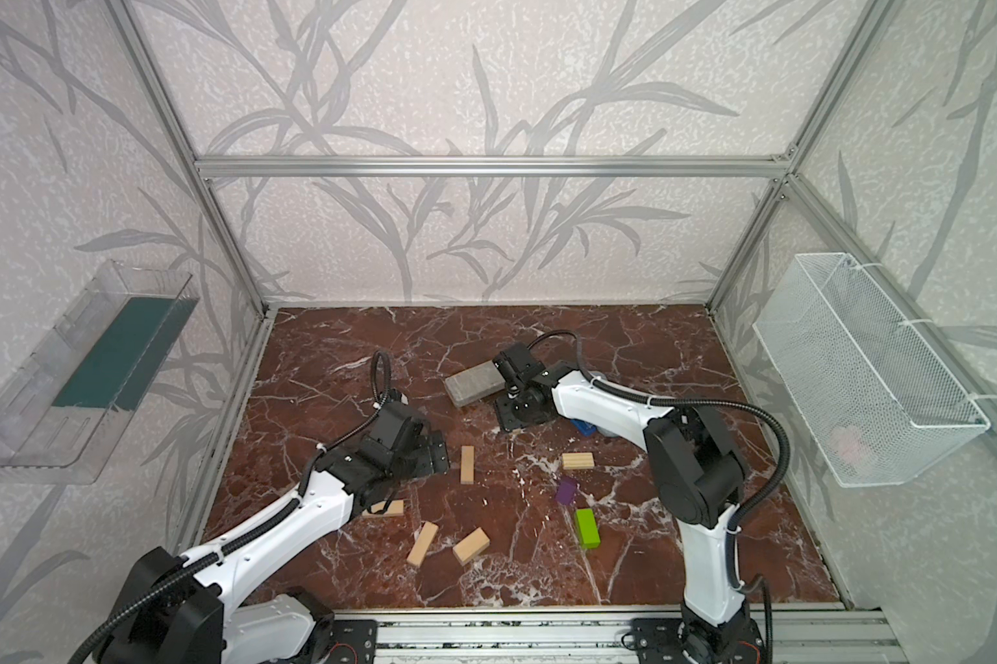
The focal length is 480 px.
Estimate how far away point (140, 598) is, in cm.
39.7
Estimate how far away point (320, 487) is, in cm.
56.0
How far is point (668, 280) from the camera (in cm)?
124.2
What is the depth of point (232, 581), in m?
0.435
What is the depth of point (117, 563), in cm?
78.2
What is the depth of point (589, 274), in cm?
122.1
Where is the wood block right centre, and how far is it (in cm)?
(571, 460), 95.8 cm
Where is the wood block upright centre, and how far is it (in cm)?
(468, 472), 94.0 cm
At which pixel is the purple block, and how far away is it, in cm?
(566, 491), 91.6 cm
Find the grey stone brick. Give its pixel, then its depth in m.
(485, 379), 1.054 m
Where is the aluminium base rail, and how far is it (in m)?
(476, 646), 0.763 m
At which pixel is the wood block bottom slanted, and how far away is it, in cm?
(430, 530), 86.7 cm
